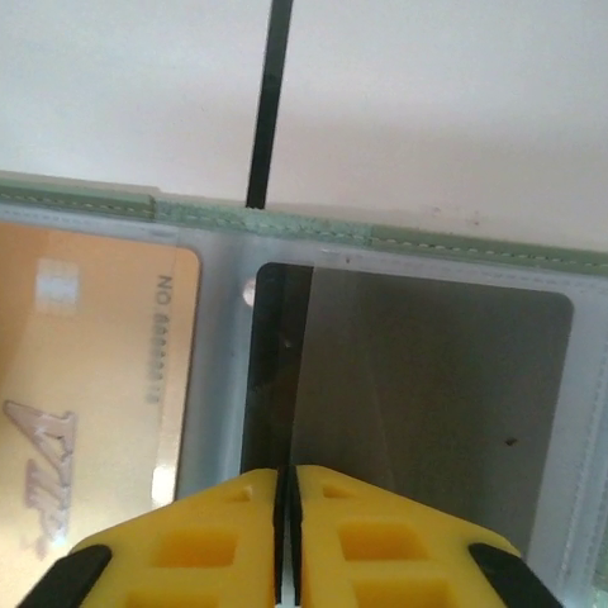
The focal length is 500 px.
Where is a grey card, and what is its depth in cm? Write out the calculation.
Location: (430, 405)
Edges: (299, 380), (551, 424)
Size in the image = √((551 - 299)² + (424 - 380)²) = 256 px
Real size ≈ 4.9 cm
Distance from the camera = focal length · real size / size in the image = 500 · 4.9 / 256 = 9.6 cm
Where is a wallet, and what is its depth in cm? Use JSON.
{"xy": [404, 253], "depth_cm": 9.5}
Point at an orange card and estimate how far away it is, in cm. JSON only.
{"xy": [63, 367], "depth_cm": 10.6}
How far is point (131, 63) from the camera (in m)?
0.10
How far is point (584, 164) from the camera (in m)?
0.09
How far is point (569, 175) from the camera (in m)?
0.09
